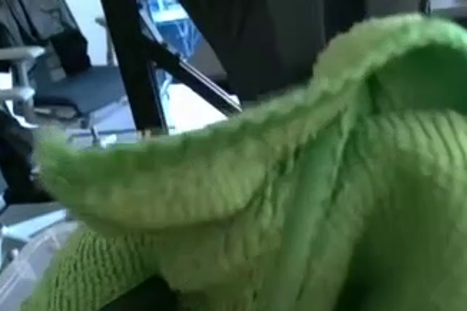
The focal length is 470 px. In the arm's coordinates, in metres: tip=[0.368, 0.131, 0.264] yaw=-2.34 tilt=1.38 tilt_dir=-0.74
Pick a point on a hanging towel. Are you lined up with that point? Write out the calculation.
Hanging towel: pixel (354, 244)
Where the gripper would land if lowered vertically: (291, 295)
Offset right in the image ≈ 0.011 m
Offset up in the image ≈ -0.021 m, after correcting for the viewing angle (in raw pixels, the point is above the landing spot)
Image right, in the arm's axes = (cos(yaw), sin(yaw)) = (cos(-2.34), sin(-2.34)) = (-0.696, -0.718)
Image up, in the arm's axes = (-sin(yaw), cos(yaw)) = (0.718, -0.696)
Move = offset right · image right + offset up · image up = 0.011 · (-0.696, -0.718) + (-0.021) · (0.718, -0.696) = (-0.023, 0.007) m
Goal = tip + move = (0.368, 0.131) + (-0.023, 0.007) = (0.345, 0.138) m
Length of the move = √((-0.023)² + 0.007²) = 0.024 m
Lined up (within 0.02 m)? 0.024 ≥ 0.02, so no
